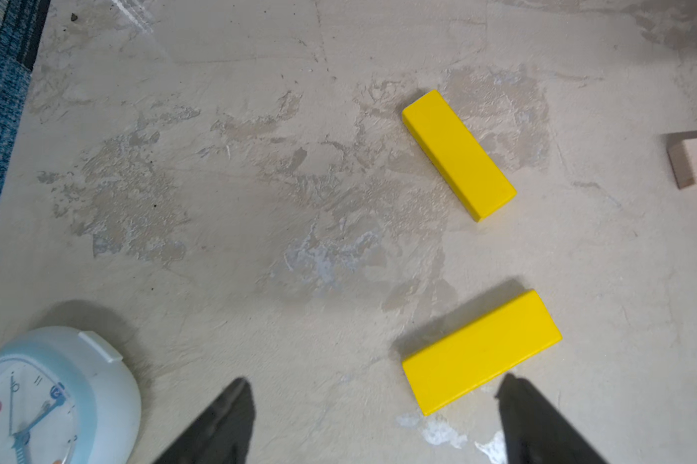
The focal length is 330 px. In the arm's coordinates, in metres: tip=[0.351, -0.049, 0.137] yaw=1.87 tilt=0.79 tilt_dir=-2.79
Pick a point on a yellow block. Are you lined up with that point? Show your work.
Yellow block: pixel (516, 331)
Where the gripper would land if it went straight down: (398, 357)
Offset right in the picture ≈ 0.069 m
Offset up in the picture ≈ 0.014 m
Picture right, in the arm's axes = (cos(yaw), sin(yaw)) = (cos(1.87), sin(1.87)) = (-0.295, 0.956)
Picture up, in the arm's axes = (-sin(yaw), cos(yaw)) = (-0.956, -0.295)
Move = offset right * picture right + offset up * picture up = 0.069 * (-0.295, 0.956) + 0.014 * (-0.956, -0.295) = (-0.034, 0.062) m
Target = tip + move = (0.351, -0.049) + (-0.034, 0.062) = (0.317, 0.013) m
Distance to move = sqrt((-0.034)^2 + 0.062^2) = 0.071 m
Lined up (within 0.02 m)? 0.071 >= 0.02, so no
